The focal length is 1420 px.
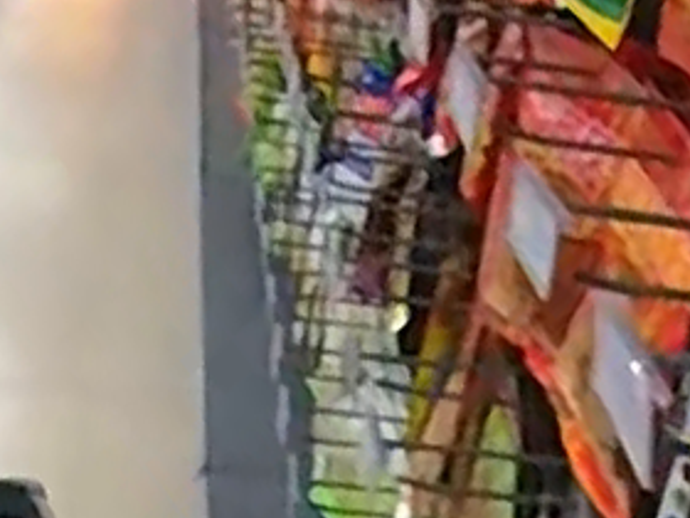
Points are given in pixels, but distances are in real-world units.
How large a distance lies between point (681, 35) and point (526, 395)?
1.403 feet

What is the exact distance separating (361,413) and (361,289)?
16.8cm

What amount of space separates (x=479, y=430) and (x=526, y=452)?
0.256m

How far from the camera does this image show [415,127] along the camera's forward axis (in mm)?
1874

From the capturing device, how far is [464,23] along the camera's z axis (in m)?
1.594

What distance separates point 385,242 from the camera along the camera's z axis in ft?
6.073

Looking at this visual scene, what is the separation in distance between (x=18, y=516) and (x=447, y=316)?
1.594 ft

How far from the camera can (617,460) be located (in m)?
1.004

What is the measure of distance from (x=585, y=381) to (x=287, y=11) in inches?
71.22

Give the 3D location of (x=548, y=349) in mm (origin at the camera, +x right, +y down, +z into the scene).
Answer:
(163, 72, 1147)

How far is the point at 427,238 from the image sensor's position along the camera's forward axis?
70.66 inches

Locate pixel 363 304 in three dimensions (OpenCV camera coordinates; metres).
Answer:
(0.025, 0.063, 1.985)

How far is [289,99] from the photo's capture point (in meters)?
2.713

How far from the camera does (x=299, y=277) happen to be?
231.8cm

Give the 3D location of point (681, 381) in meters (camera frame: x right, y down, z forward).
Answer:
(0.202, 0.073, 0.863)

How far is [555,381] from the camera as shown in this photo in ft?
3.683

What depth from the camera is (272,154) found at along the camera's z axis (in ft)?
8.789
